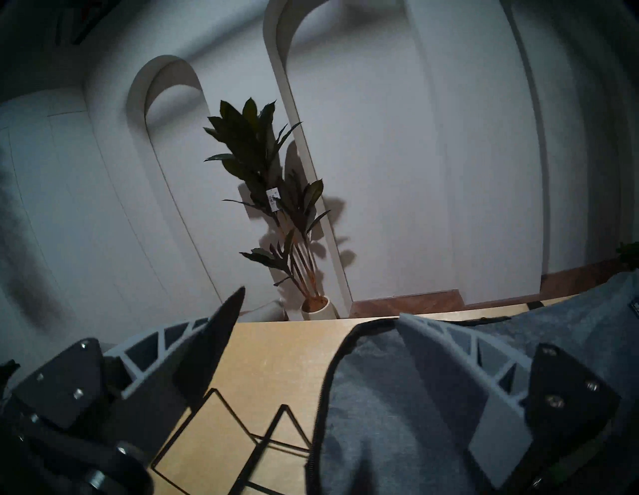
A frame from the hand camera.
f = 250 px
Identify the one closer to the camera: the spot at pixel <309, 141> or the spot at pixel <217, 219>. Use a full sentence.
From the camera's viewpoint, the closer of the spot at pixel <309, 141> and the spot at pixel <217, 219> is the spot at pixel <309, 141>.
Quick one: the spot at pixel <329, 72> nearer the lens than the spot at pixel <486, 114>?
no
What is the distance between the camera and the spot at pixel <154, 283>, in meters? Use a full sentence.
The distance between the lens and the spot at pixel <154, 283> is 2.17 m.
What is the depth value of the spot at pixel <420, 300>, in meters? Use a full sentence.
The range from the camera to the spot at pixel <420, 300> is 1.75 m.
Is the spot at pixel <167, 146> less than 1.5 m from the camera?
no
